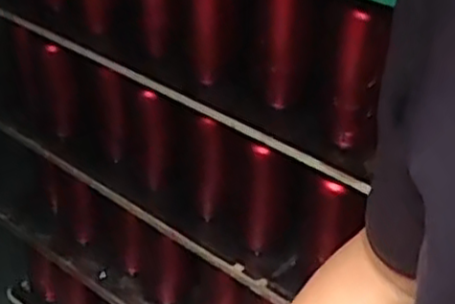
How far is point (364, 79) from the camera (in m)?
0.71
